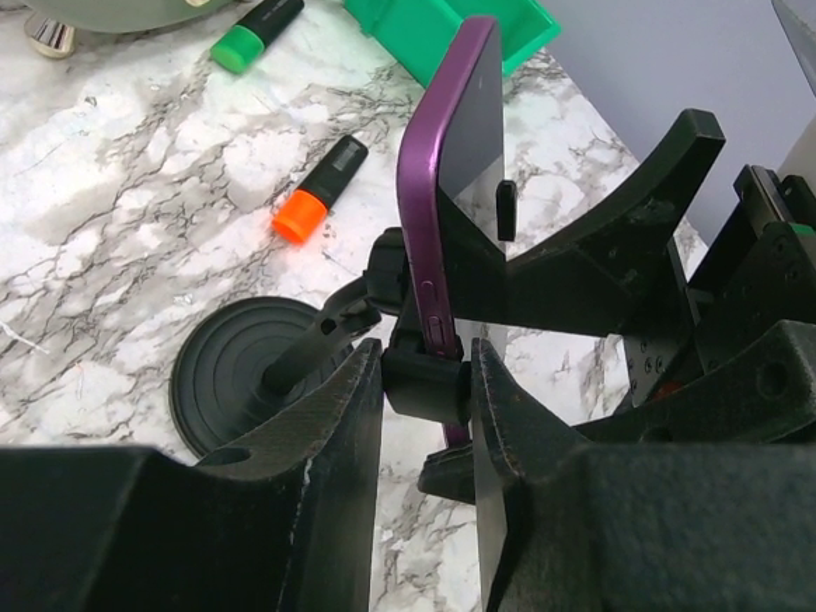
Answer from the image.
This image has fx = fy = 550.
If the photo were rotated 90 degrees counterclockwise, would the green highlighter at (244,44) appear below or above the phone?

Below

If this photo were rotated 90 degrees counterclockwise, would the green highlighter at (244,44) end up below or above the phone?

Below

